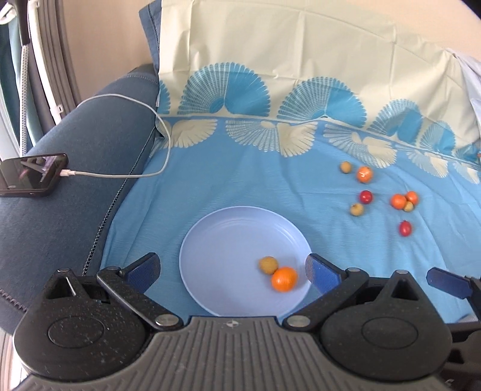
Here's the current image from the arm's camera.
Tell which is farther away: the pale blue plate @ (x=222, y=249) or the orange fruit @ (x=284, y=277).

pale blue plate

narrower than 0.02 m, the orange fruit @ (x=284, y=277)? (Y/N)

N

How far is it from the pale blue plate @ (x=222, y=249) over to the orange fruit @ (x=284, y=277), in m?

0.107

